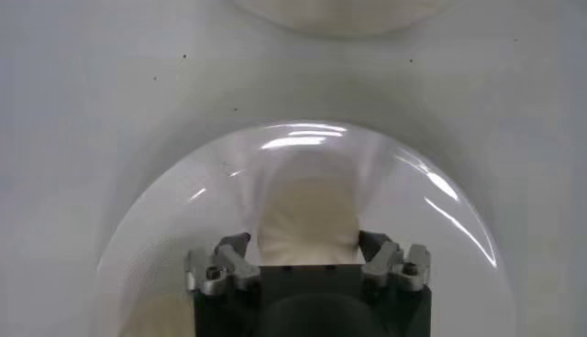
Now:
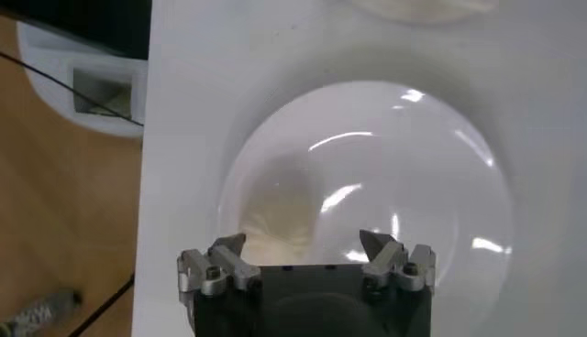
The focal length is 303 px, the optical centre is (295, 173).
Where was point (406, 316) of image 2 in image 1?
on the gripper
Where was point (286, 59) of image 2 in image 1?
[179, 99]
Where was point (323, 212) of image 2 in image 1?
hidden
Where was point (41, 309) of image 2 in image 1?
out of view
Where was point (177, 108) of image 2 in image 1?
[32, 181]
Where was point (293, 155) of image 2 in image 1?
[200, 230]
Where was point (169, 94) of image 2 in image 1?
[18, 164]
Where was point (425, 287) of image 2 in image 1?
on the gripper
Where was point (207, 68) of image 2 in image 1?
[71, 122]
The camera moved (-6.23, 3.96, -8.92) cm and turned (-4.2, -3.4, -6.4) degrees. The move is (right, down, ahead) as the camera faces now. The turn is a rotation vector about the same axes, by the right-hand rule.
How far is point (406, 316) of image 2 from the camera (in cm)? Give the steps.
Same point in image 1: it moves with the camera, so can't triangulate
Depth by eye: about 13.3 cm
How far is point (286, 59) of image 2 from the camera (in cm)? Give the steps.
Same point in image 1: (179, 99)
Lens distortion: small
With the camera's turn undone = (179, 99) rotated by (4.2, 3.4, 6.4) degrees = (207, 65)
Shift in x = 207 - 286 = -79 px
Pixels from centre = 207 - 295 = -88 px
Depth = (focal length * move right - pixels from centre * move ahead) / shift = (303 * (-6.23) - (-88) * (-8.92)) / (-79) = (-1887.69 - 784.96) / (-79) = -2672.65 / (-79) = 33.8 cm
